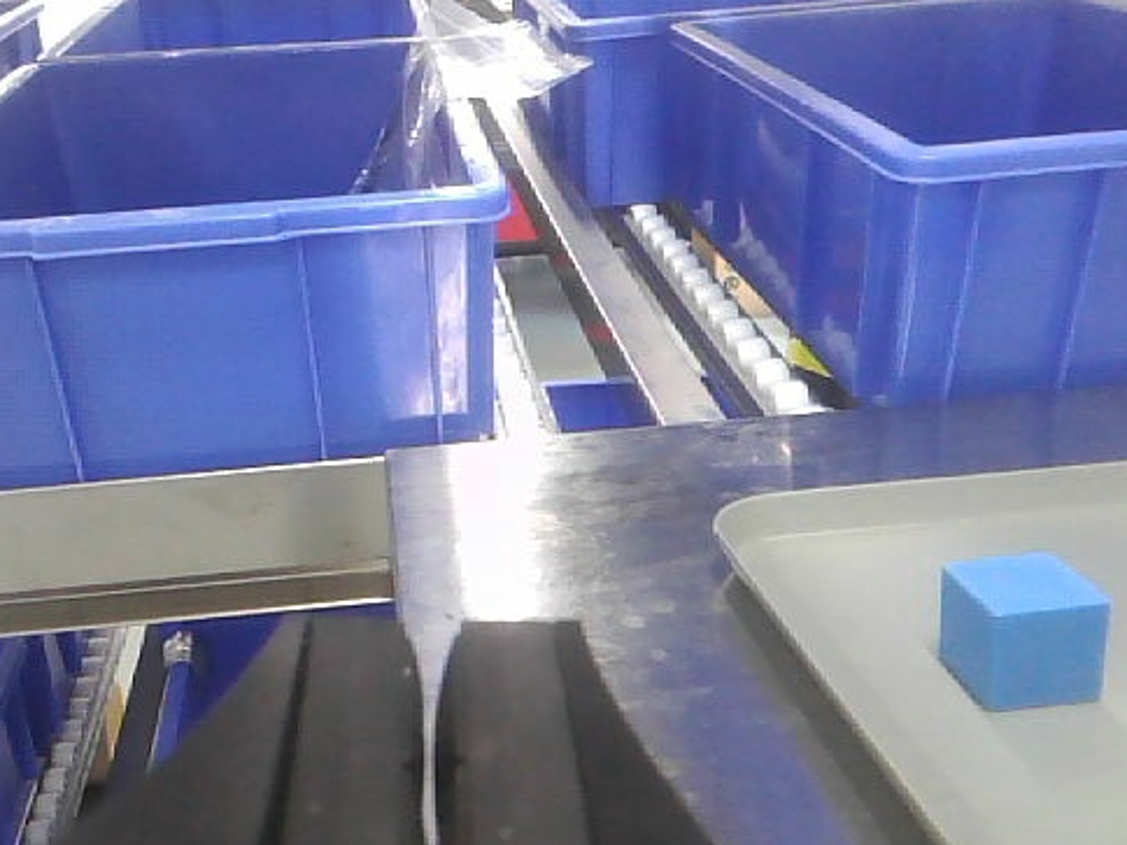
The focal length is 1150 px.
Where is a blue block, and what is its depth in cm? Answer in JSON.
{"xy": [1023, 629], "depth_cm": 34.7}
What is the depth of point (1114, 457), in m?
0.543
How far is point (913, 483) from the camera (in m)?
0.483
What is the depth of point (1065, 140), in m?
0.578
